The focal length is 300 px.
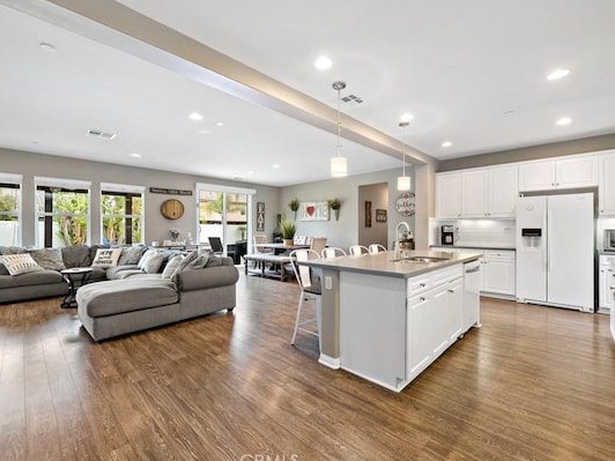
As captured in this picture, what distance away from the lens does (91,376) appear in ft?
8.32

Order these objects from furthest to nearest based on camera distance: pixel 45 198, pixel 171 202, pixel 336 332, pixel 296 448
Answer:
pixel 171 202
pixel 45 198
pixel 336 332
pixel 296 448

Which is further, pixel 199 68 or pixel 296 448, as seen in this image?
pixel 199 68

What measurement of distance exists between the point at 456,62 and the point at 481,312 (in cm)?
342

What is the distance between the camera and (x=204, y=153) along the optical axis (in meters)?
5.98

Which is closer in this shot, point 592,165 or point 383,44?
point 383,44

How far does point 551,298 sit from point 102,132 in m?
7.43

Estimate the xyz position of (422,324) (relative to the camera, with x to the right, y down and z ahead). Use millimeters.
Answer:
(941, 765, 2473)

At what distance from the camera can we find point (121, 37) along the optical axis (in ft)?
6.66

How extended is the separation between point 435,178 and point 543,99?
2.75m

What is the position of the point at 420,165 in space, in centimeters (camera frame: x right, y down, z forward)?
(226, -131, 601)

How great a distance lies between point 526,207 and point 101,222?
8479 mm

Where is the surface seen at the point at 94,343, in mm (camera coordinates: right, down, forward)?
(-2289, 1213, 3230)

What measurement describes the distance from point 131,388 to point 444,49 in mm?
3722

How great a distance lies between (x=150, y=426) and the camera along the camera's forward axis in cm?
191

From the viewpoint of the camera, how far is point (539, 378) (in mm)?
2493

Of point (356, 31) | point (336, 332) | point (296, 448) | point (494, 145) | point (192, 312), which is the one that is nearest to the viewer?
point (296, 448)

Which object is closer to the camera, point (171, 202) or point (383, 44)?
point (383, 44)

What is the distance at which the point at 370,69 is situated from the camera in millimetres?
2792

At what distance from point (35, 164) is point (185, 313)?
196 inches

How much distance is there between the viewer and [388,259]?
127 inches

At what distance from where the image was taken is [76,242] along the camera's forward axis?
21.6 feet

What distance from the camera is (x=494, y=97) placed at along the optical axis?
338cm
